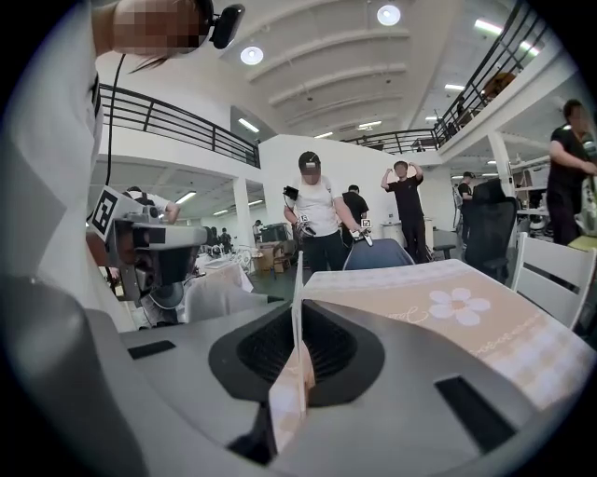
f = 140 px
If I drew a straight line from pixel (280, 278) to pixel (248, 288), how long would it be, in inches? 37.5in
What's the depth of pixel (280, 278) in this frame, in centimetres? 263.9cm
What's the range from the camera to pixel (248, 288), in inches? 68.6in
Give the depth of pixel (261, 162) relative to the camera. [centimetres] 393.8cm
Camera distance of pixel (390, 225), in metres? 2.440m
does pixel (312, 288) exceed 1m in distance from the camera No
